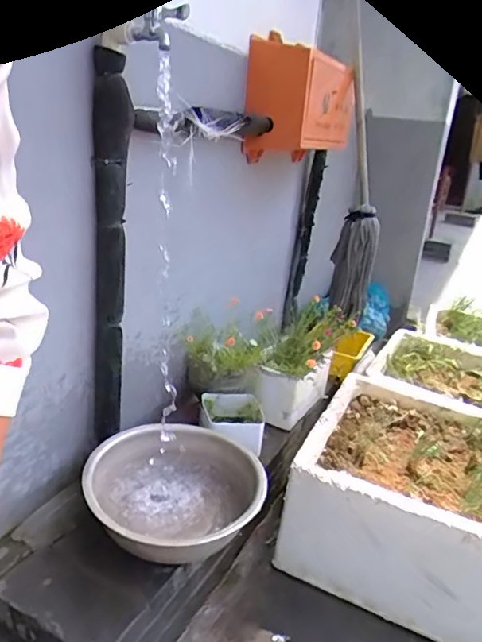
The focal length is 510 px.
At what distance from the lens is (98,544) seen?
970 millimetres

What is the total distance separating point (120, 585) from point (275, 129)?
119.3 cm

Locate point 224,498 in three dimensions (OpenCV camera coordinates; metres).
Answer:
(-0.034, 0.371, 1.069)

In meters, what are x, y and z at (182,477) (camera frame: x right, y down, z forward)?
(-0.128, 0.342, 1.121)

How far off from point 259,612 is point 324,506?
0.283 meters

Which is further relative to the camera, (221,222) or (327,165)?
(327,165)

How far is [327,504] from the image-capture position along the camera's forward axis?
1.093 meters

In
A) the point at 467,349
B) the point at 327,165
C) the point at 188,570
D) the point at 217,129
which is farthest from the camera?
the point at 327,165

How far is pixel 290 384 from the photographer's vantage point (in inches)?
54.08

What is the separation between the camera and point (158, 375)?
121.1 centimetres

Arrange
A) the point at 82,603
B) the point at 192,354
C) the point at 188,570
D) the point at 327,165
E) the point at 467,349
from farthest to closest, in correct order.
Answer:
the point at 327,165 → the point at 467,349 → the point at 192,354 → the point at 188,570 → the point at 82,603

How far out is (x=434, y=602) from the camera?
1019 millimetres

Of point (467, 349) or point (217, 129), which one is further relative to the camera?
point (467, 349)

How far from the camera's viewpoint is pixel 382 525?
1.037 metres

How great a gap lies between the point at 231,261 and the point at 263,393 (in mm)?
452

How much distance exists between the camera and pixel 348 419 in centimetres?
142.2

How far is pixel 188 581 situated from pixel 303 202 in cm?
153.2

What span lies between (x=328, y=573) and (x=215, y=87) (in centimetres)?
115.0

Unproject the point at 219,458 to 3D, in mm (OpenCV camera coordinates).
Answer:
(-47, 306, 1135)

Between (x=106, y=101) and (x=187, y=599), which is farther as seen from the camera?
(x=187, y=599)

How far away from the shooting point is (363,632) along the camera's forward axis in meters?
1.088

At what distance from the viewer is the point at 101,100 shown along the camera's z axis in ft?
2.982

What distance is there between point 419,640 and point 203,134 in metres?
1.166
